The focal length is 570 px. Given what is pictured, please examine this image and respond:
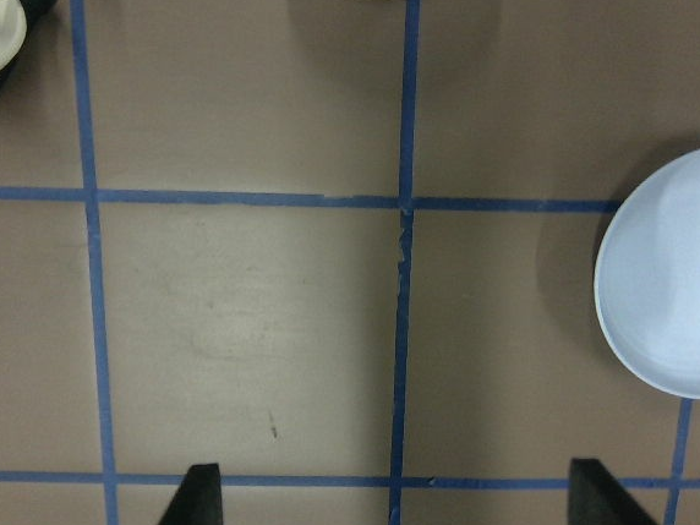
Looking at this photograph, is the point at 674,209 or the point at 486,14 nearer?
the point at 486,14

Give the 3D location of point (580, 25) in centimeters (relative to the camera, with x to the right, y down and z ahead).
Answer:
(16.5, -17.0, 40.9)

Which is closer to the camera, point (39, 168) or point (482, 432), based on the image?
point (39, 168)

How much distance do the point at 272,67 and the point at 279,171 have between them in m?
0.074

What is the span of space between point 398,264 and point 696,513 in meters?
0.358

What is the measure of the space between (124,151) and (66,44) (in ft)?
0.269

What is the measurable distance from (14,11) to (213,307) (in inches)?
9.62

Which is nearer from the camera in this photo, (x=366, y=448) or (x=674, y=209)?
(x=674, y=209)

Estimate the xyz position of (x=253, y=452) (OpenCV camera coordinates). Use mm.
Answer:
(-81, 161, 484)

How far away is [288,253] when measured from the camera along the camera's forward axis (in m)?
0.447

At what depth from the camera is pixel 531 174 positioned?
43.5 cm

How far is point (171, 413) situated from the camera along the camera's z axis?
0.476 metres

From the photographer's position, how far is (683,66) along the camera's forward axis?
1.369ft

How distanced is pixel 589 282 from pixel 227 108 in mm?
311

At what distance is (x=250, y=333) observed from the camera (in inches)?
18.14

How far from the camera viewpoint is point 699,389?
45.5 cm

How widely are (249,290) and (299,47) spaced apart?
0.612 ft

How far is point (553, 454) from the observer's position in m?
0.490

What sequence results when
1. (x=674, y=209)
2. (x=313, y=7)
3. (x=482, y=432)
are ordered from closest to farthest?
1. (x=313, y=7)
2. (x=674, y=209)
3. (x=482, y=432)

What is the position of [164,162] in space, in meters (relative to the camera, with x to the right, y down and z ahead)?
(-0.139, -0.075, 0.429)

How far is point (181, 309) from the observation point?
0.456 meters

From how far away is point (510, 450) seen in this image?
1.604 feet

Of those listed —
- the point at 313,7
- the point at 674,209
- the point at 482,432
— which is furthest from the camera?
the point at 482,432
